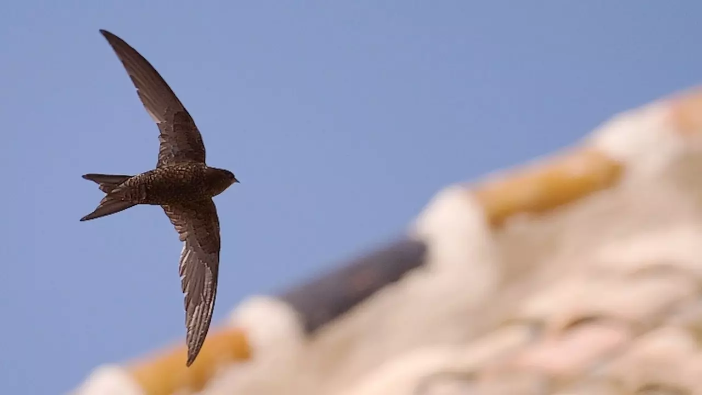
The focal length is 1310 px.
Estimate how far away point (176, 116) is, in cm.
145.0
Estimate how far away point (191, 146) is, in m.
1.437
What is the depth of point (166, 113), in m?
1.454
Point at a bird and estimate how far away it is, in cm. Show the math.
Position in the image: (173, 189)
Edges: (114, 34), (195, 357)
Size in pixels = √((195 − 114)² + (357 − 34)²) = 333 px
True size ≈ 36.0 cm
Depth = focal length × true size / size in pixels = 1310 × 36.0 / 333 = 141.6 cm
